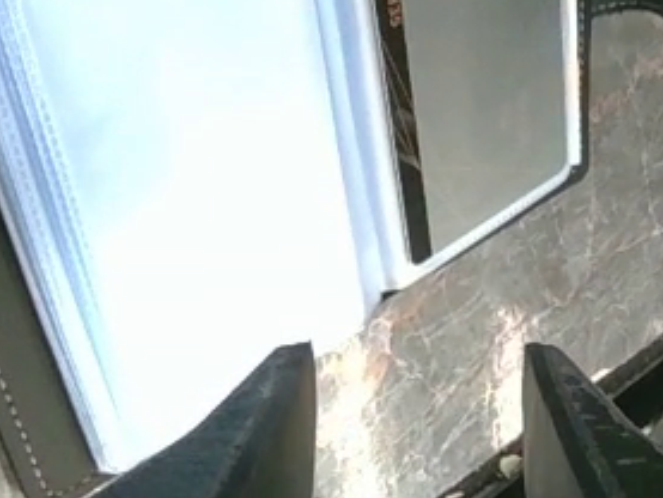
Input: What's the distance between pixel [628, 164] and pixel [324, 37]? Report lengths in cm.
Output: 12.7 centimeters
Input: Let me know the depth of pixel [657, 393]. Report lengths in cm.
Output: 34.5 centimeters
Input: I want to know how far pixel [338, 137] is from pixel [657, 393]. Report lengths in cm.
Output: 19.3 centimeters
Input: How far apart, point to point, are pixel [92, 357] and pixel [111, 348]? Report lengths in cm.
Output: 0.4 centimeters
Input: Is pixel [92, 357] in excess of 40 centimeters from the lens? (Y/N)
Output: N
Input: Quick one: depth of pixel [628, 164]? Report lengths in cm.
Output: 28.5 centimeters
